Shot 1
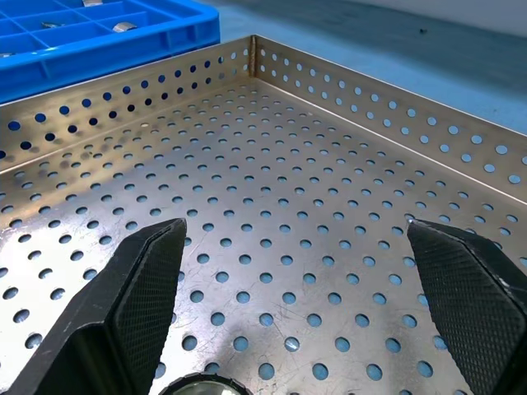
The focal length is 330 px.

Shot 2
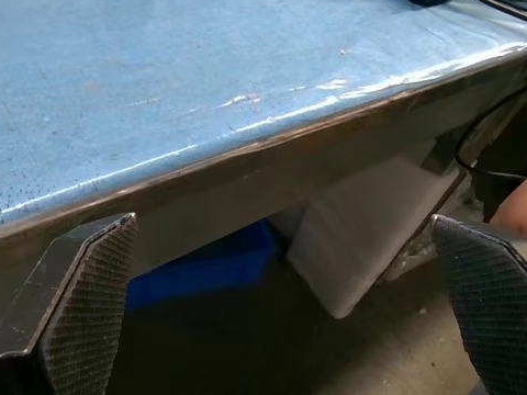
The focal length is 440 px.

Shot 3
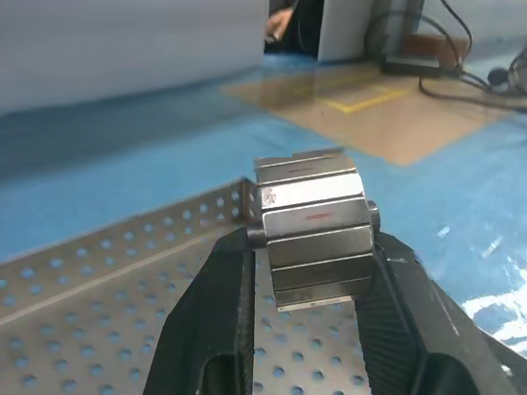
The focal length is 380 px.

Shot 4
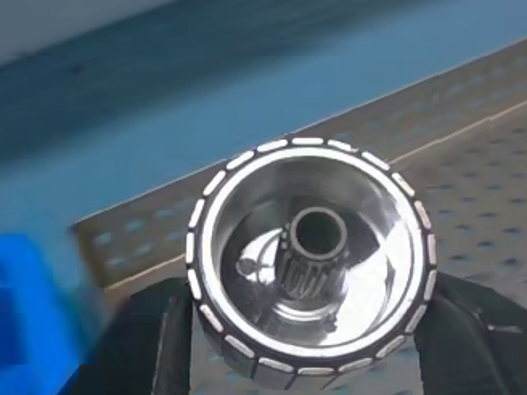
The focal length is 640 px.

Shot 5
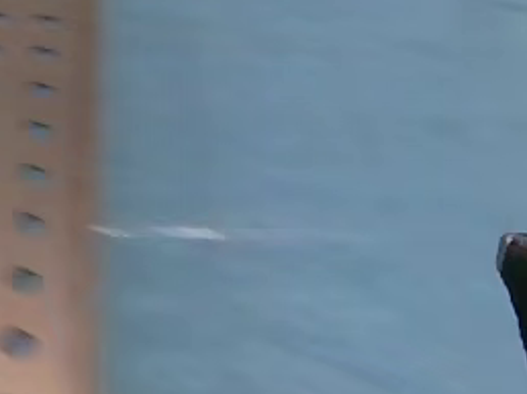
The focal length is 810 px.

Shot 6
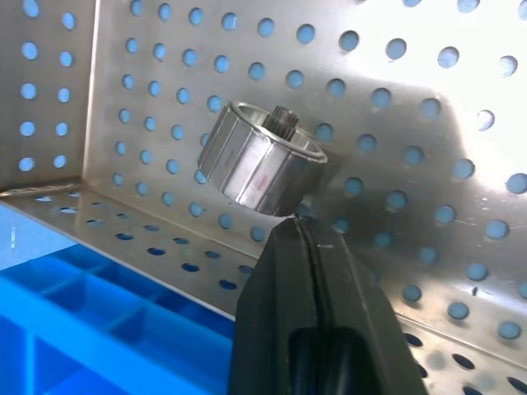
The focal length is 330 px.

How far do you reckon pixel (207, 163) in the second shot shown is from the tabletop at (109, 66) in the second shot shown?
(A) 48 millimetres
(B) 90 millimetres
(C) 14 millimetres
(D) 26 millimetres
B
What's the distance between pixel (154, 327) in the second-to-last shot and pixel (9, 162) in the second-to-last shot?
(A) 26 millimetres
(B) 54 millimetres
B
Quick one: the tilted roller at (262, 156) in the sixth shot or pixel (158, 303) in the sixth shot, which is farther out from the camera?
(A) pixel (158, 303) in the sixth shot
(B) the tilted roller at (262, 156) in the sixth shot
A
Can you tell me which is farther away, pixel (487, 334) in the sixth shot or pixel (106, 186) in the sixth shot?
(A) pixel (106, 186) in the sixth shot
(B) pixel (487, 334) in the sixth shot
A
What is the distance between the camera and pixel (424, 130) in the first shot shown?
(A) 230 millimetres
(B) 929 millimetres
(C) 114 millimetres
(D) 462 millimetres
A
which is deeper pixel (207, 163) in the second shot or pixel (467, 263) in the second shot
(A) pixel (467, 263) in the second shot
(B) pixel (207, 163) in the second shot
B
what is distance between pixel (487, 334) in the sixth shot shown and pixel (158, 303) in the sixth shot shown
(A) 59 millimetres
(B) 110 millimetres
B
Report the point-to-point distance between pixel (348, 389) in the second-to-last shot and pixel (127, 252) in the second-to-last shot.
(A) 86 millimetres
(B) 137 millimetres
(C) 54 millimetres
C
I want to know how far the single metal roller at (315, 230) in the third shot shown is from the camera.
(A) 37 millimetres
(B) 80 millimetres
B
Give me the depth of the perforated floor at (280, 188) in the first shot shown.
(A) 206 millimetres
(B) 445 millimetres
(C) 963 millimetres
A
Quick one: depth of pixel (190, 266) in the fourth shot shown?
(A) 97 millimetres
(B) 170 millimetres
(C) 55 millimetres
A
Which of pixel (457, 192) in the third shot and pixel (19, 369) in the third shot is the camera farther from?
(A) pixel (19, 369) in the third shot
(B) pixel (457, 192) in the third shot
B
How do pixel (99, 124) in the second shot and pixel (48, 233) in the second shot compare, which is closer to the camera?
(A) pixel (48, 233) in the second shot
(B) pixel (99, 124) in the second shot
A
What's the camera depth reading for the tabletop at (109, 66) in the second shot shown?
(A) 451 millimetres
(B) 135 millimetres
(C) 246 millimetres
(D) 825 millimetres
C
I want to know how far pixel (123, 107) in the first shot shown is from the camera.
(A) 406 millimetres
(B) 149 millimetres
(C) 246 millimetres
C
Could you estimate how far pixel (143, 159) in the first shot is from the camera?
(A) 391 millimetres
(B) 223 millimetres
B
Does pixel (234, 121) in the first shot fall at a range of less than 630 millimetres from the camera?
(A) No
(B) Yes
B
